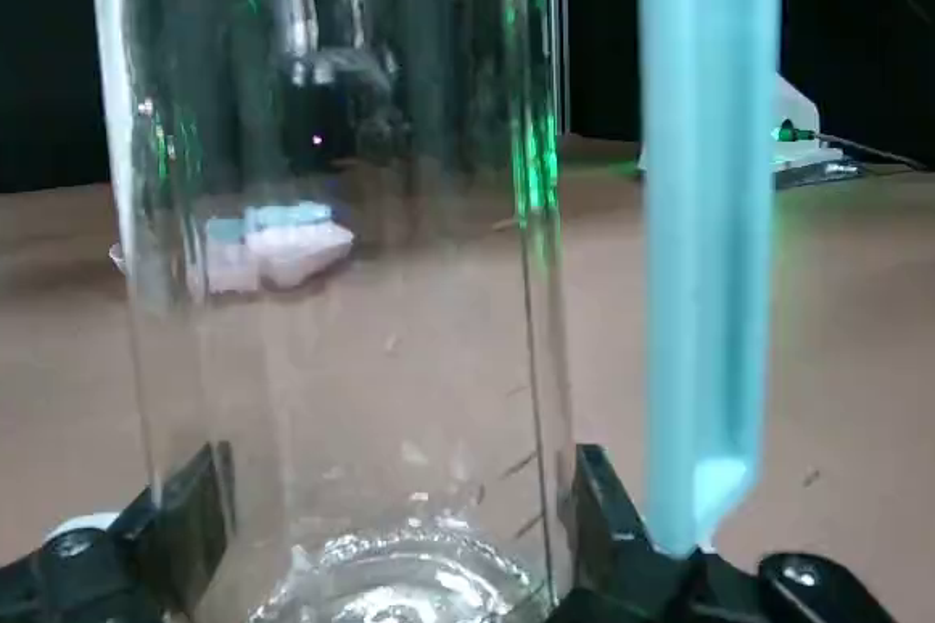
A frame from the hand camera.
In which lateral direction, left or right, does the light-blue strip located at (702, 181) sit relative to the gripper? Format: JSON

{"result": "right"}

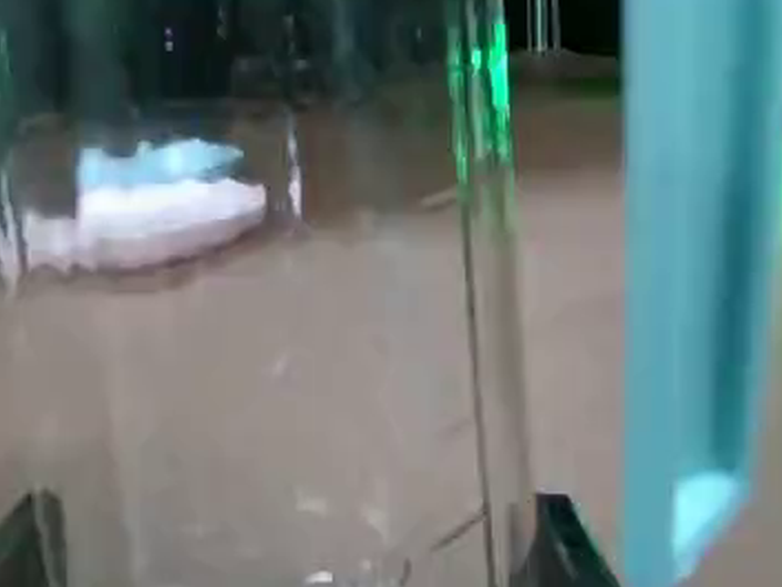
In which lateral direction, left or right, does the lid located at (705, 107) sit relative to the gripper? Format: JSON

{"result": "right"}

